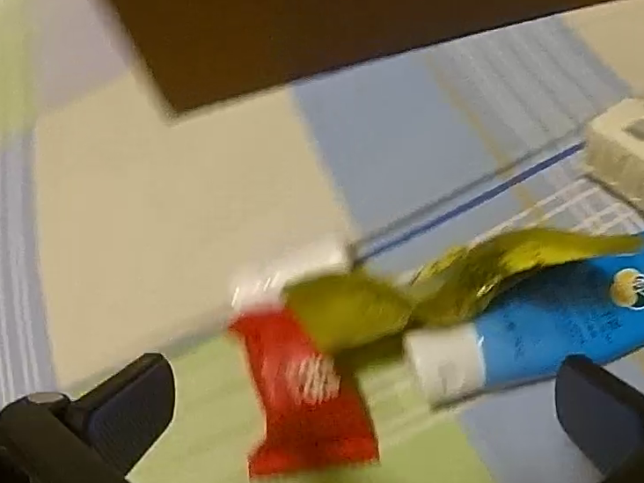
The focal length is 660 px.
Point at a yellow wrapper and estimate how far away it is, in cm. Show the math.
Location: (345, 311)
Edges: (300, 321), (642, 240)
Size in pixels = √((642 − 300)² + (321 − 240)²) = 351 px
True size ≈ 10.9 cm
Depth = focal length × true size ÷ size in pixels = 660 × 10.9 ÷ 351 = 20.5 cm
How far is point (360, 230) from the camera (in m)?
0.278
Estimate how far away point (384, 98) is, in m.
0.315
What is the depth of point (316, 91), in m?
0.324
